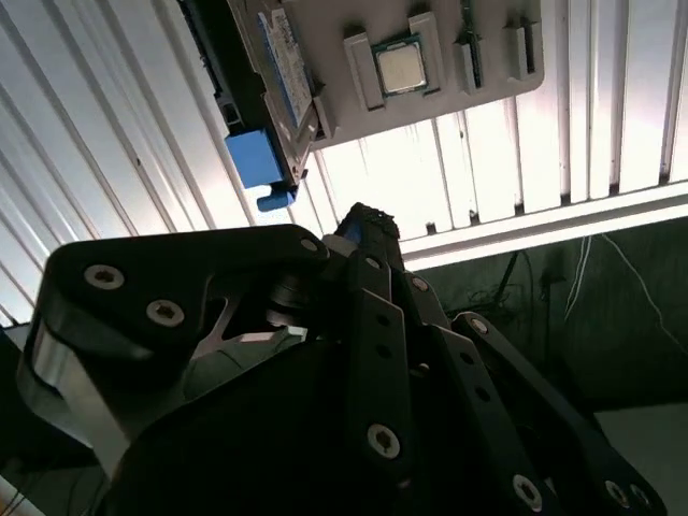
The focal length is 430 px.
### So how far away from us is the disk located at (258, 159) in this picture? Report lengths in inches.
8.0 inches

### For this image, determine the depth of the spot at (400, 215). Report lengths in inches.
15.4 inches

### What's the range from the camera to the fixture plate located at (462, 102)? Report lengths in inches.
12.9 inches

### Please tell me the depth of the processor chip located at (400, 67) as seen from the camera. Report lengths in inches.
12.1 inches

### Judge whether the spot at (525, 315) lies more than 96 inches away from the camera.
Nope

